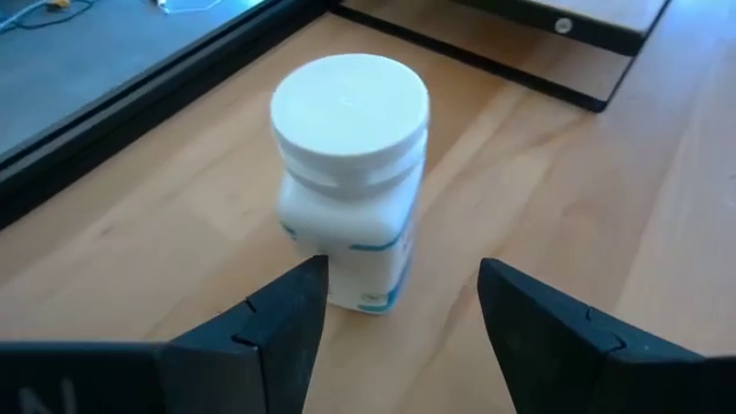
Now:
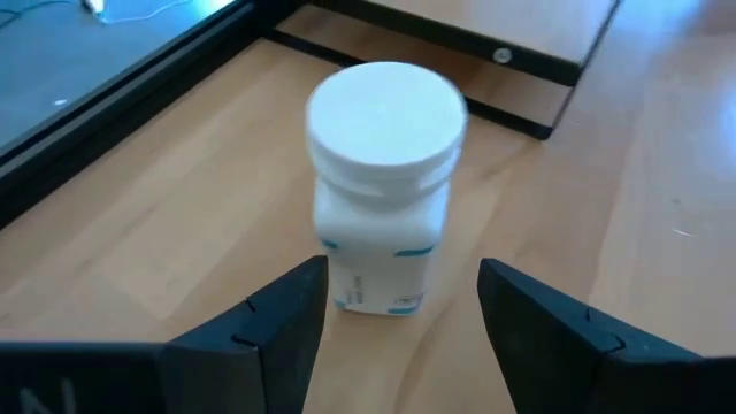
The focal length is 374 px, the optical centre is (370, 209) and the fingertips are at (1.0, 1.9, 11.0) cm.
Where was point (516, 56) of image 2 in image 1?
[577, 26]
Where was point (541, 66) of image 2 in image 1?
[601, 35]
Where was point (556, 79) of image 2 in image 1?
[615, 49]
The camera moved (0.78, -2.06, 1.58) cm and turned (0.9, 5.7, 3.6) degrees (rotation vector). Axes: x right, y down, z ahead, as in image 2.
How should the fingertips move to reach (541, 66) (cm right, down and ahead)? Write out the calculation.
Match in image 1: (601, 35)
Lens distortion: small
Corrected for the turn = (601, 35) rotated by (-0.9, -5.7, -3.6) degrees = (541, 39)
Disparity in y = 39 - 66 = -27 px
Pixels from centre = 39 - 209 = -170 px
Depth = (focal length * move down - pixels from centre * move ahead) / disparity = (374 * (-2.06) - (-170) * 1.58) / (-27) = (-770.44 - (-268.6)) / (-27) = -501.84 / (-27) = 18.6 cm
Right of the camera = (x - centre x) * depth / focal length = (541 - 370) * 18.6 / 374 = 8.5 cm
Down from the camera = (y - centre y) * depth / focal length = (66 - 209) * 18.6 / 374 = -7.1 cm
From the fingertips = (right, down, depth) - fingertips = (8.5, -7.1, 18.6) - (1.0, 1.9, 11.0) = (7.5, -9.0, 7.6) cm
Between the fingers? no
